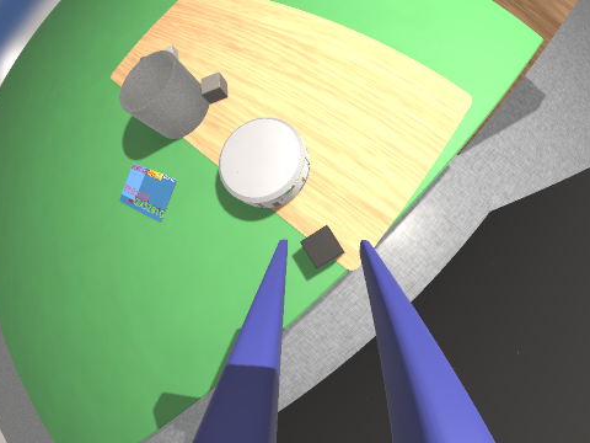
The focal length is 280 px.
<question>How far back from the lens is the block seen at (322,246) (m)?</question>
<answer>0.236 meters</answer>
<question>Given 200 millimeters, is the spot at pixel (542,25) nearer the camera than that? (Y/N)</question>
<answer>N</answer>
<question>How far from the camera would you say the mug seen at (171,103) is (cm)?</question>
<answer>25.9 centimeters</answer>
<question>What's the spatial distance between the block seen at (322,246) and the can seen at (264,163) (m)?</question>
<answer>0.090 meters</answer>
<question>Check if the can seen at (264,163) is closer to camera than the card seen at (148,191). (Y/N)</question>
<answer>Y</answer>
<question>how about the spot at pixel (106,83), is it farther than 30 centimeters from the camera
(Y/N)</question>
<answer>Y</answer>
